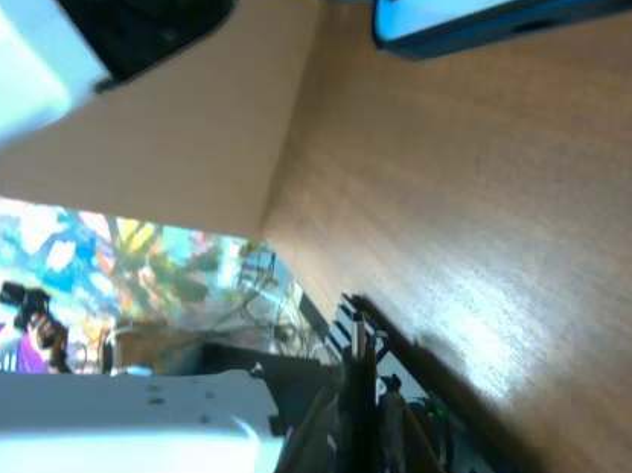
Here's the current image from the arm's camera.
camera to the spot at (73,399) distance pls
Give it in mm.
260 millimeters
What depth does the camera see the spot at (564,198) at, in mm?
327 millimeters
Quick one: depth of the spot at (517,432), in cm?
33.5 centimeters
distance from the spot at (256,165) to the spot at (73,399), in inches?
23.3 inches
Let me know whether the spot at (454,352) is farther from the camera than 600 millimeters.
no
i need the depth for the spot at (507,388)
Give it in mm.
347 millimeters
